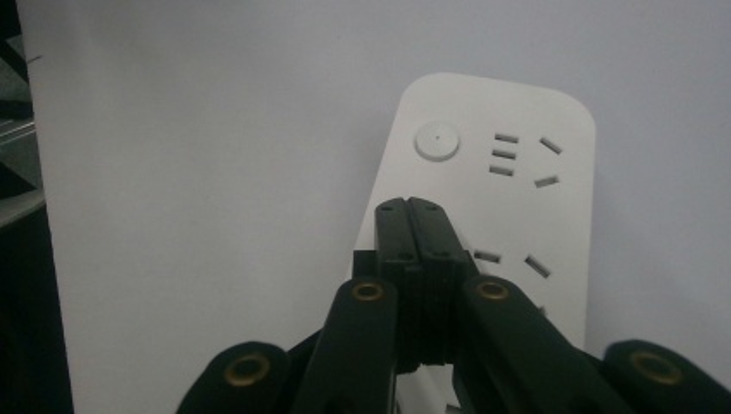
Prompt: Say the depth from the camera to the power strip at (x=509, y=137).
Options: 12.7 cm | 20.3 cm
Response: 12.7 cm

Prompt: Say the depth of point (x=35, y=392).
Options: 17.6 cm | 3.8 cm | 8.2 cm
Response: 17.6 cm

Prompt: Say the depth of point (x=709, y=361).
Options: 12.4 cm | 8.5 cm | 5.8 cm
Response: 12.4 cm

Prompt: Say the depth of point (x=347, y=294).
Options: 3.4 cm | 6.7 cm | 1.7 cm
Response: 6.7 cm

